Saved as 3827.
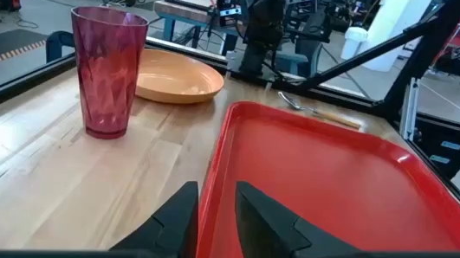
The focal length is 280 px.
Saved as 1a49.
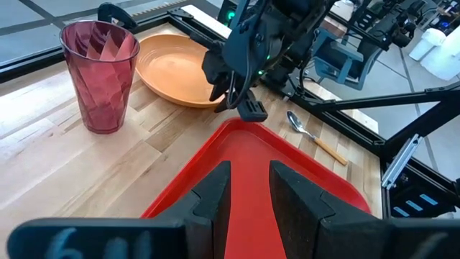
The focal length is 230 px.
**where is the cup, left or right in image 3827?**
left

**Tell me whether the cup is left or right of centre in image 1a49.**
left

